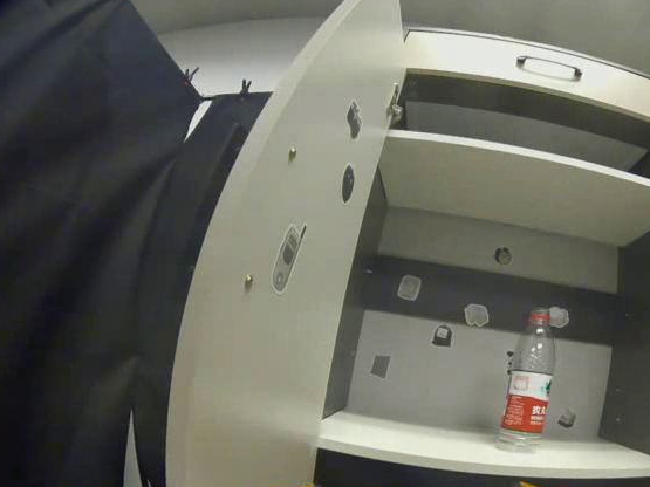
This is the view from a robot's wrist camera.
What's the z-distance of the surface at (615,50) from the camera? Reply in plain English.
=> Looking through the camera, the surface at (615,50) is about 100.9 cm away.
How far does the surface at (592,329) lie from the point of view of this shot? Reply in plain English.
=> The z-distance from the camera to the surface at (592,329) is 54.7 cm.
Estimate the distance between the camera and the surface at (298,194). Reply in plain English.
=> The surface at (298,194) appears at a camera distance of 26.7 cm.
